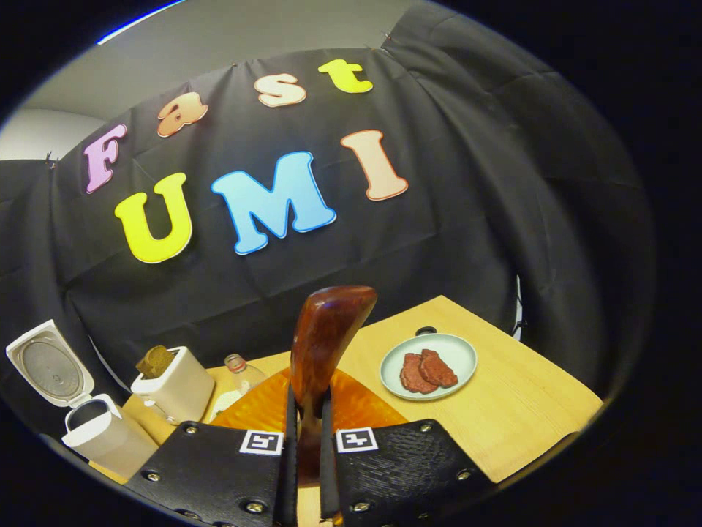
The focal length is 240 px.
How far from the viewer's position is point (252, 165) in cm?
63.0

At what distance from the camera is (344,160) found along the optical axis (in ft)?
2.226

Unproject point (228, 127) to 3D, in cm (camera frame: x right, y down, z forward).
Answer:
(-38.4, -53.2, 59.0)

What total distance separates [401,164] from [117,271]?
44.00 inches

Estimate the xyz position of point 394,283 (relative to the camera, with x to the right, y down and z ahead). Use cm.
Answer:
(14.3, 7.3, 75.6)

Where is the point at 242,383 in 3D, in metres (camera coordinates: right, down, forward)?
(-0.157, 0.211, 0.289)

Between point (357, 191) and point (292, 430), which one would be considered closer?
point (292, 430)

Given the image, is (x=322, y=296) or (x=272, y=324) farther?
(x=272, y=324)

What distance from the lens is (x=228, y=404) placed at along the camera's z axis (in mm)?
400

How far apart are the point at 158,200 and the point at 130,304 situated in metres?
0.463

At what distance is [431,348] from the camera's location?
0.462m

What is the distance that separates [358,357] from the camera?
1.731 ft

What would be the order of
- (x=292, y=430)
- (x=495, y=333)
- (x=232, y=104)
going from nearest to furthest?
(x=292, y=430) < (x=495, y=333) < (x=232, y=104)

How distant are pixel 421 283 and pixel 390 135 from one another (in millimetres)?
577

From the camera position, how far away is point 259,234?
2.178ft

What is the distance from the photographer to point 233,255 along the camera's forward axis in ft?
2.161

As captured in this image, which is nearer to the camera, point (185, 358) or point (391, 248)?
point (185, 358)

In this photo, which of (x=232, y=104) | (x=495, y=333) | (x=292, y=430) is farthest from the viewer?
(x=232, y=104)

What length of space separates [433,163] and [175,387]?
40.15 inches

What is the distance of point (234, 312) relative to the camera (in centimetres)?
68.3

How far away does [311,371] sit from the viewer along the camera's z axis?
0.086 meters

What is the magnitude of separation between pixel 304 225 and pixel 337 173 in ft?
0.697

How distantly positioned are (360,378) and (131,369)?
3.355 ft
